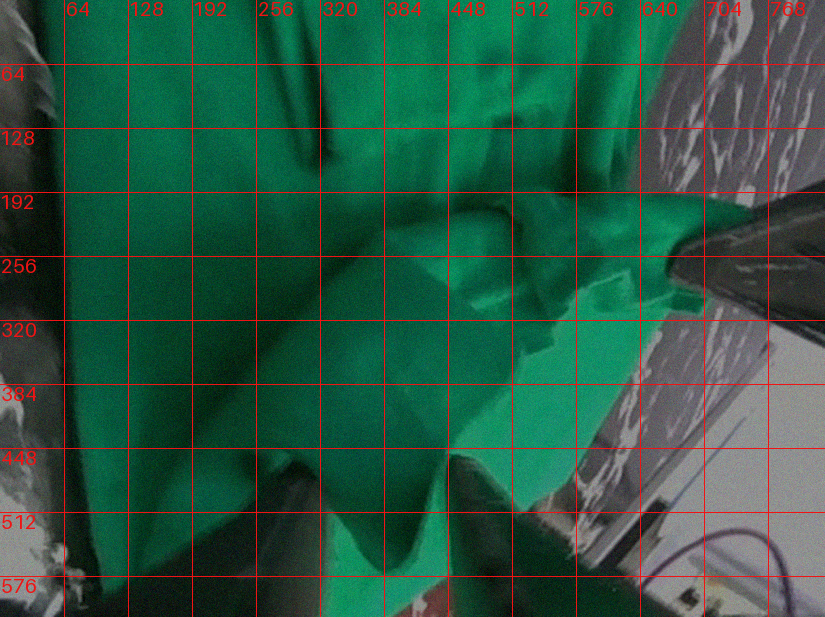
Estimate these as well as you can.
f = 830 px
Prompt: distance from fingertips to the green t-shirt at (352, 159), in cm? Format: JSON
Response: {"result_cm": 6.6}

